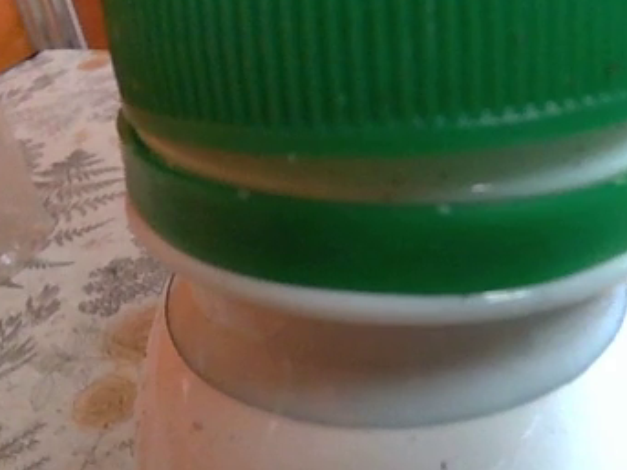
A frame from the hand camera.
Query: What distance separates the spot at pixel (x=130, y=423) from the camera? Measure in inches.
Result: 11.4 inches.
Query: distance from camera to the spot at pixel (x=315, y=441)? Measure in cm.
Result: 5.0 centimeters.
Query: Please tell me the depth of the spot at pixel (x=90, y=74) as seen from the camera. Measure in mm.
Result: 639 millimeters.
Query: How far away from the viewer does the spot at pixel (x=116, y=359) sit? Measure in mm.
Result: 323 millimeters.
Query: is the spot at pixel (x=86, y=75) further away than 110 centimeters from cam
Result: Nope.
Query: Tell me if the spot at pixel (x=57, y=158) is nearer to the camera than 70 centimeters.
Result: Yep.
